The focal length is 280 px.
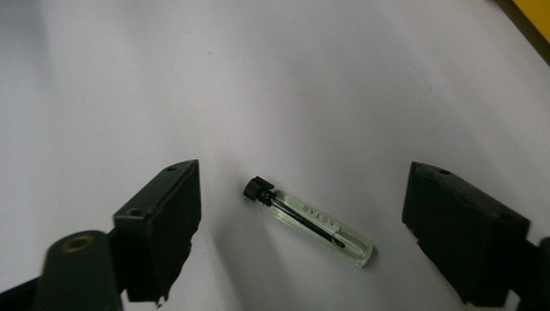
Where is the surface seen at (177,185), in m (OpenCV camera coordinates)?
(-0.026, 0.008, 0.074)

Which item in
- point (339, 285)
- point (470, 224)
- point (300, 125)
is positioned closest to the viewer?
point (470, 224)

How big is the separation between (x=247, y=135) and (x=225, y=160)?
1.5cm

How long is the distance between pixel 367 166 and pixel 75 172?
126 millimetres

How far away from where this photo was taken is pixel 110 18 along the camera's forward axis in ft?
0.486

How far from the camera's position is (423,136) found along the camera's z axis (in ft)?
0.400

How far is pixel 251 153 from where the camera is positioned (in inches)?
4.80

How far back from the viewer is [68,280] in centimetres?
4.7

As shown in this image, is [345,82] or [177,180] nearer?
[177,180]

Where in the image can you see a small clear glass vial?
(311, 220)

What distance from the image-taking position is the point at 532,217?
11.0cm

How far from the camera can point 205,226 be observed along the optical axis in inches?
4.46

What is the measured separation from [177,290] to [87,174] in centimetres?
6.4

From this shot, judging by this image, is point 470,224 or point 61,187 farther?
point 61,187

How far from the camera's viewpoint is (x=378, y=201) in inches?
4.49

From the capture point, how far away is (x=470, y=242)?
2.60 inches

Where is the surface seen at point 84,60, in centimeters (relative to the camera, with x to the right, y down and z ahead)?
(-9.5, -4.8, 14.1)
